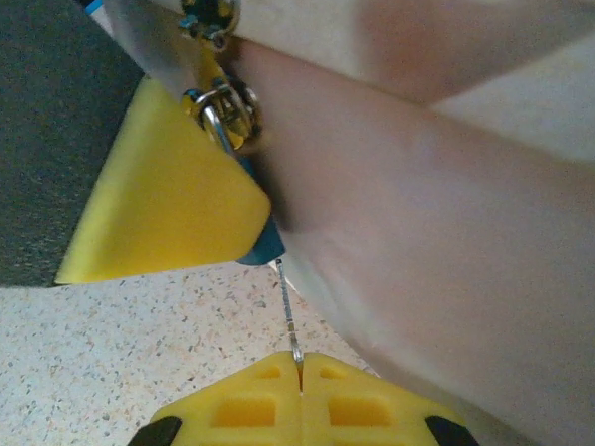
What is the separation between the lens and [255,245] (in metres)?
0.090

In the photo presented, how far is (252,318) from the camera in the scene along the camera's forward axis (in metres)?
0.193

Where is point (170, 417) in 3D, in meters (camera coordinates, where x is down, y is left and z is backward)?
(0.032, 0.021, -0.064)

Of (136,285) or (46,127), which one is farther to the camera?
(136,285)

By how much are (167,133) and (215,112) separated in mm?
28

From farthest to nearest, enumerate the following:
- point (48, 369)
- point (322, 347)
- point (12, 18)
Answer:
point (48, 369)
point (322, 347)
point (12, 18)

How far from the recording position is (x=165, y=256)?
0.069 meters

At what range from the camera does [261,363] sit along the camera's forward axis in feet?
0.274

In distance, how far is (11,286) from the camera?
0.185ft

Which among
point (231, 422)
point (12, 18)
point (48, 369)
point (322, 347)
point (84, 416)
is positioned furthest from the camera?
point (48, 369)

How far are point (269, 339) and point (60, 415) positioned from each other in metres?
0.121

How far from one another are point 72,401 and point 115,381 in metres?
0.026

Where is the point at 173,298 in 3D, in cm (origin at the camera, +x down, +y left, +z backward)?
(4.2, 6.9, -21.8)

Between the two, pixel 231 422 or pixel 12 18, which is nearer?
pixel 12 18

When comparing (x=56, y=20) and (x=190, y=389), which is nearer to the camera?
(x=56, y=20)

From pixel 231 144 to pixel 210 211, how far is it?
2.3cm

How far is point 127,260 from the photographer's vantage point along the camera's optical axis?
0.063m

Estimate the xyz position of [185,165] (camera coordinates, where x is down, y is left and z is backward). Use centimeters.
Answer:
(-0.9, 1.8, -6.5)

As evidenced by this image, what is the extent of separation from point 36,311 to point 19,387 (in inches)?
1.93

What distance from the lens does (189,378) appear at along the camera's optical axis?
0.187 m

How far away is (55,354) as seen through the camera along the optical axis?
226 mm

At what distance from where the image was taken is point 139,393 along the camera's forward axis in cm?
19.2
